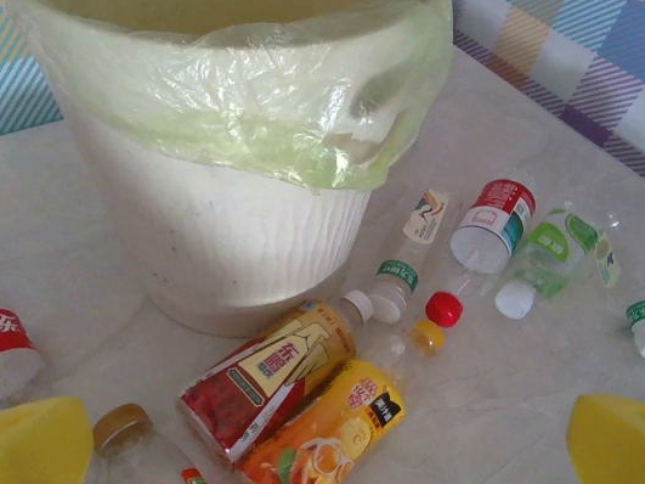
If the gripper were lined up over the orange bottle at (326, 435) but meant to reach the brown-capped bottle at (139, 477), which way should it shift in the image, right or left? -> Left
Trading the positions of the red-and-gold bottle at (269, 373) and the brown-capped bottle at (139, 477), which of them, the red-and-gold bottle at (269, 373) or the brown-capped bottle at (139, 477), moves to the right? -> The brown-capped bottle
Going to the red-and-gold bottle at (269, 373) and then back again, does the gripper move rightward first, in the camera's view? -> No
